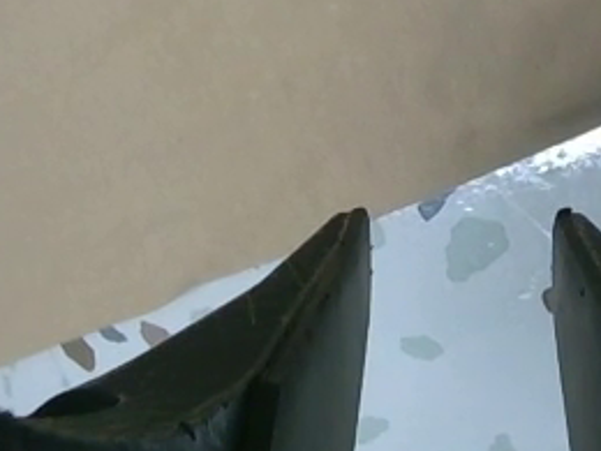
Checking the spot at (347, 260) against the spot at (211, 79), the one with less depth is the spot at (347, 260).
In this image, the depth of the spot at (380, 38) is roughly 18.4 cm.
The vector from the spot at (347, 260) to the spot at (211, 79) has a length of 10.4 cm.
